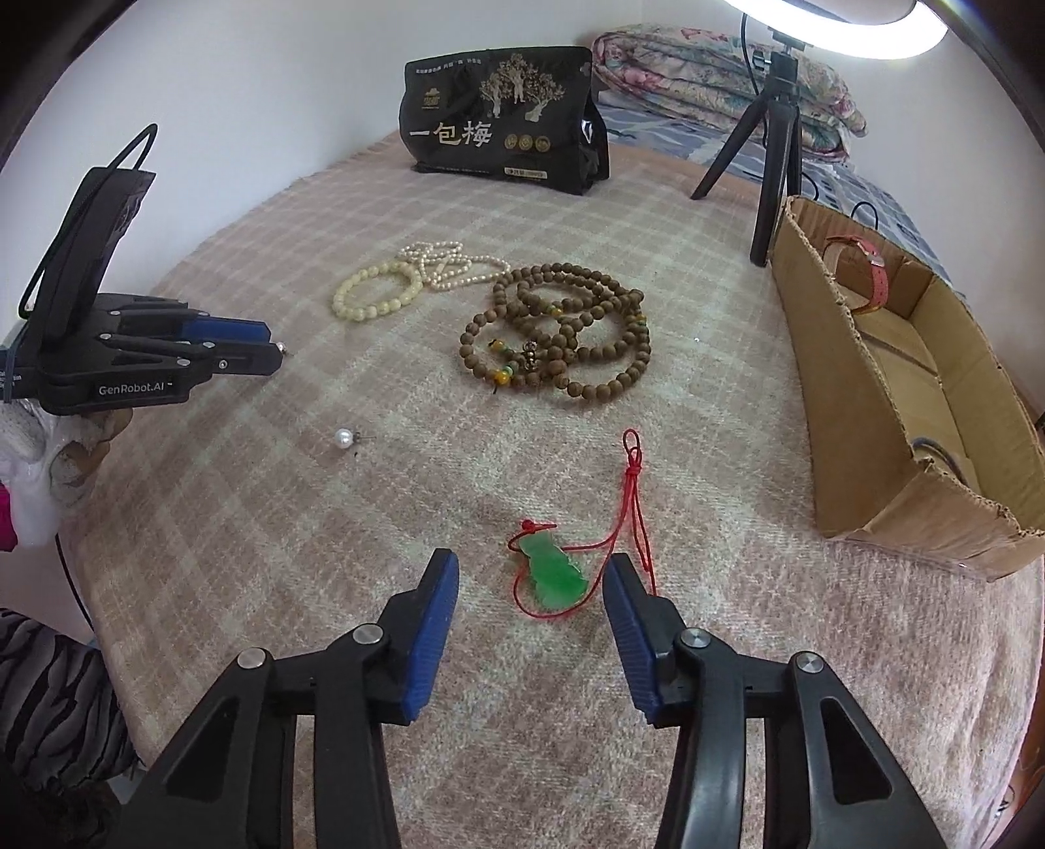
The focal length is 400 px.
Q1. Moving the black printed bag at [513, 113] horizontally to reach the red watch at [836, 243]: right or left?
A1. right

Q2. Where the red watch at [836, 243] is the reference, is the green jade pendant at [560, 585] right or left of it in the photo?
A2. left

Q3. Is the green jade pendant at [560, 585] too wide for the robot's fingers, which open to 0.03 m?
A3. no

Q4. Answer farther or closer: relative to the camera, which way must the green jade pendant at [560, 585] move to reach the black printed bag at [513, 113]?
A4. farther

